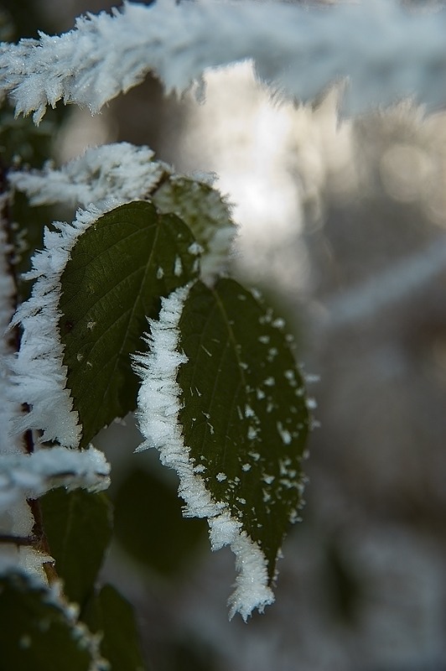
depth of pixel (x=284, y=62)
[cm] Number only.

12.8

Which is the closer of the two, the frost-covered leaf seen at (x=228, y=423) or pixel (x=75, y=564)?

frost-covered leaf seen at (x=228, y=423)

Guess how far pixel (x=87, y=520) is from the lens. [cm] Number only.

16.8

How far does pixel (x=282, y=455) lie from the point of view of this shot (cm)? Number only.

15.9

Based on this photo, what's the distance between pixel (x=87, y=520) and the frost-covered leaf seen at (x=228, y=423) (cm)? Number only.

4.3

